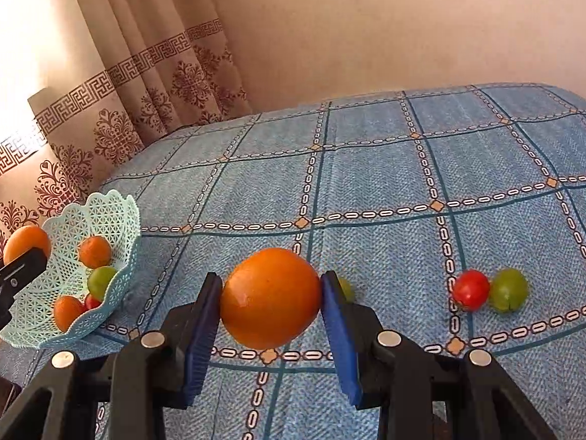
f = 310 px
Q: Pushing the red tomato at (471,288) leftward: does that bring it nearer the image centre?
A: yes
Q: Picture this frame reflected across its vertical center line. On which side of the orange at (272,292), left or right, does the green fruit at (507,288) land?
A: left
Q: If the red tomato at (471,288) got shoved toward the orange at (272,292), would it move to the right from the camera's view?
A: no
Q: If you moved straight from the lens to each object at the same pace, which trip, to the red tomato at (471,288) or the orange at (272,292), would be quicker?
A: the orange
